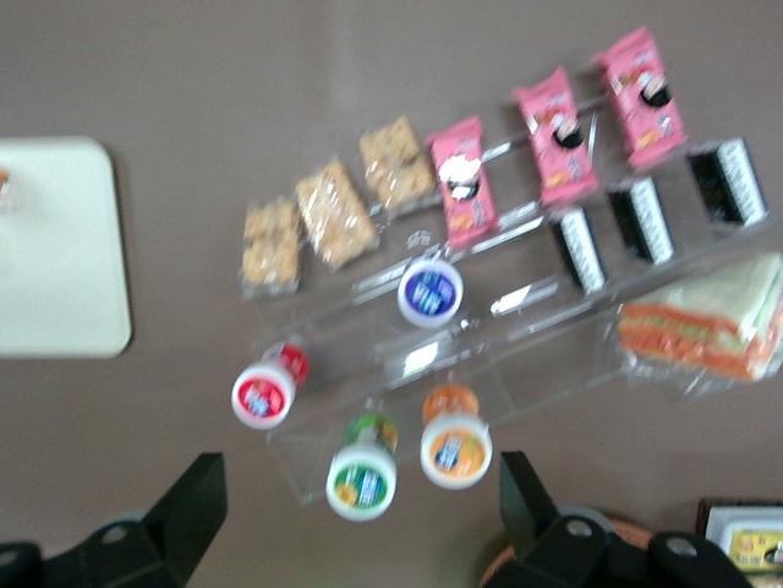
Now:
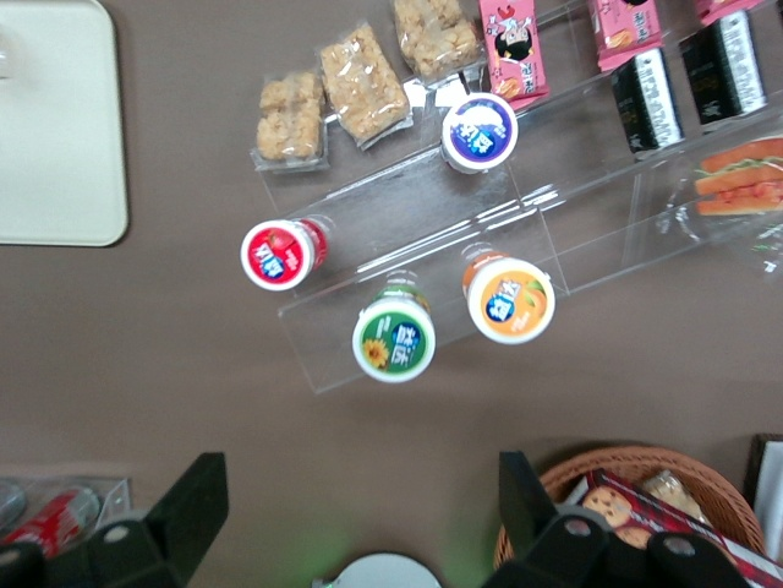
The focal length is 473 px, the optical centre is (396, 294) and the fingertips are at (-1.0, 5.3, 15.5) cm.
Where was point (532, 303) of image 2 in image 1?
[473, 453]
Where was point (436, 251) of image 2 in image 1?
[399, 387]
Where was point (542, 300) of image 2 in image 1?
[481, 450]
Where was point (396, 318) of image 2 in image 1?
[362, 466]
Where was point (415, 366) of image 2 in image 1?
[380, 503]
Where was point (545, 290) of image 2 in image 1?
[483, 444]
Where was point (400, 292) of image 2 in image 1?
[368, 428]
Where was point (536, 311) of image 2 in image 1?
[477, 459]
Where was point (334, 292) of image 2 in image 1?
[313, 420]
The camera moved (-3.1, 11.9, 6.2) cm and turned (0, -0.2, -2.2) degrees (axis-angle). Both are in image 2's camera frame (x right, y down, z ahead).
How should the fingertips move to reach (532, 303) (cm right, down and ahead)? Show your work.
Match in image 1: (473, 453)
Lens distortion: small
With the camera's turn undone = (473, 453) rotated by (0, 0.2, 2.2) degrees = (469, 456)
Parallax in y = 456 - 303 = 153 px
Pixels from centre = 456 - 294 = 162 px
Depth = (focal length * move down - pixels from centre * move ahead) / parallax = (473 * 11.9 - 162 * 6.2) / 153 = (5628.7 - 1004.4) / 153 = 4624.3 / 153 = 30.2 cm
Right of the camera = (x - centre x) * depth / focal length = (532 - 396) * 30.2 / 473 = 8.7 cm
Down from the camera = (y - centre y) * depth / focal length = (303 - 294) * 30.2 / 473 = 0.6 cm
From the fingertips = (right, down, depth) - fingertips = (8.7, 0.6, 30.2) - (-1.0, 5.3, 15.5) = (9.7, -4.7, 14.7) cm
Between the fingers? no
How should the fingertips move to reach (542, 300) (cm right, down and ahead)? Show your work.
Match in image 1: (481, 450)
Lens distortion: small
With the camera's turn undone = (481, 450) rotated by (0, 0.2, 2.2) degrees = (477, 453)
Parallax in y = 453 - 300 = 153 px
Pixels from centre = 453 - 294 = 159 px
Depth = (focal length * move down - pixels from centre * move ahead) / parallax = (473 * 11.9 - 159 * 6.2) / 153 = (5628.7 - 985.8) / 153 = 4642.9 / 153 = 30.3 cm
Right of the camera = (x - centre x) * depth / focal length = (542 - 396) * 30.3 / 473 = 9.4 cm
Down from the camera = (y - centre y) * depth / focal length = (300 - 294) * 30.3 / 473 = 0.4 cm
From the fingertips = (right, down, depth) - fingertips = (9.4, 0.4, 30.3) - (-1.0, 5.3, 15.5) = (10.4, -4.9, 14.8) cm
Between the fingers? no
